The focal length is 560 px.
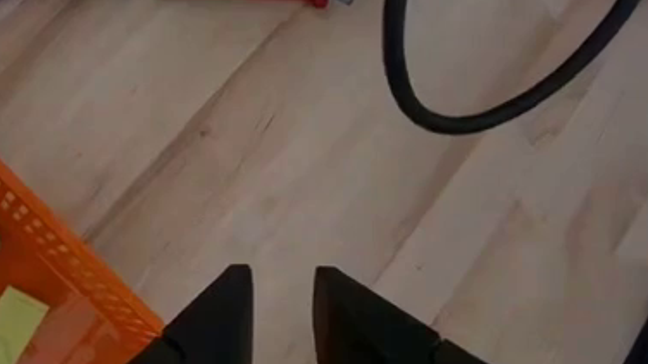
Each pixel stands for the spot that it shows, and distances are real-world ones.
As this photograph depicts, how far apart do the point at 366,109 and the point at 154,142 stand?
12.4 centimetres

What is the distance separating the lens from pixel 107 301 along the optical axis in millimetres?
226

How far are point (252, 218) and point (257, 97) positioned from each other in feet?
0.207

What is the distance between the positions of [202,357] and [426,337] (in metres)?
0.030

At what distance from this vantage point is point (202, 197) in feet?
0.902

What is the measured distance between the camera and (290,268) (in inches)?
11.71

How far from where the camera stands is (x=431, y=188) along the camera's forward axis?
0.347 metres

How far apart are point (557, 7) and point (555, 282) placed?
0.184 metres

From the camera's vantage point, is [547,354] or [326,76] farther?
[547,354]

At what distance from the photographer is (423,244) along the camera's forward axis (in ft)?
1.121

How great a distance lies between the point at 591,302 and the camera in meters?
0.411

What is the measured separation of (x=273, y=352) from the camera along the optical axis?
29.0 cm

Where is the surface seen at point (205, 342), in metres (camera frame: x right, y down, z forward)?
(-0.015, 0.021, 0.070)

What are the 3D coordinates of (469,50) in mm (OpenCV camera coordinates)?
(88, -81, 367)

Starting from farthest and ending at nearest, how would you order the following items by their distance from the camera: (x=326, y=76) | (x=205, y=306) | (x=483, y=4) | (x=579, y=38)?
1. (x=579, y=38)
2. (x=483, y=4)
3. (x=326, y=76)
4. (x=205, y=306)

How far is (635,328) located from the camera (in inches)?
16.96

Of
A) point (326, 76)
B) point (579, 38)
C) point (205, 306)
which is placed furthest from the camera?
point (579, 38)

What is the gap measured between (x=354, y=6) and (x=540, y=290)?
0.219 meters

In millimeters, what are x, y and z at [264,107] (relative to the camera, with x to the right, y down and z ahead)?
(-32, -39, 295)

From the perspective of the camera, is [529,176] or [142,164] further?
[529,176]

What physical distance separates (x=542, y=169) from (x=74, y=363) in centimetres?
31.1

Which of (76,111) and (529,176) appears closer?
(76,111)

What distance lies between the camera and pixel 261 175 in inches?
11.48
